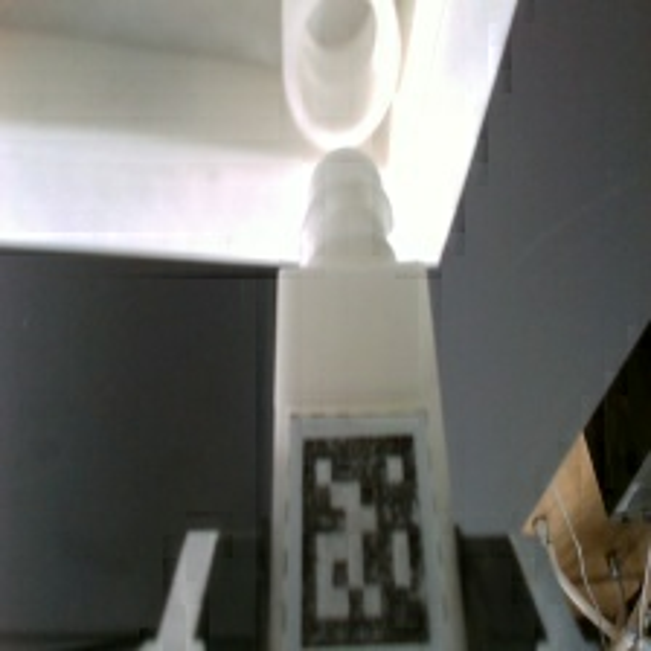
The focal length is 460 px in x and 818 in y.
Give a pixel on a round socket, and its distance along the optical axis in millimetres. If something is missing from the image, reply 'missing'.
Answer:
(x=341, y=59), 140 mm
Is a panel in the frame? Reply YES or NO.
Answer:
YES
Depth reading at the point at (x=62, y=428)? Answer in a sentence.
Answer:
The camera is separated from the point at (x=62, y=428) by 244 mm.
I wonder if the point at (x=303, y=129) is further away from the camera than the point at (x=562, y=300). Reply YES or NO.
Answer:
NO
